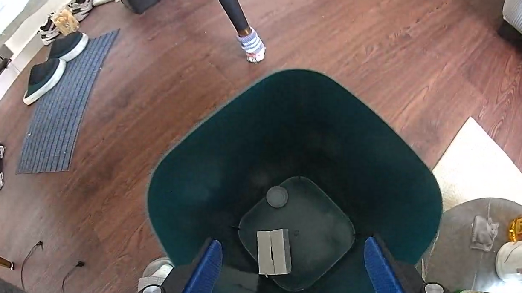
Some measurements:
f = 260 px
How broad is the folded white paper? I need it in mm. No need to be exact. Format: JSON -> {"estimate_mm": 57}
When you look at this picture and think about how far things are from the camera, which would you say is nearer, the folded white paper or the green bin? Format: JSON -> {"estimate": "green bin"}
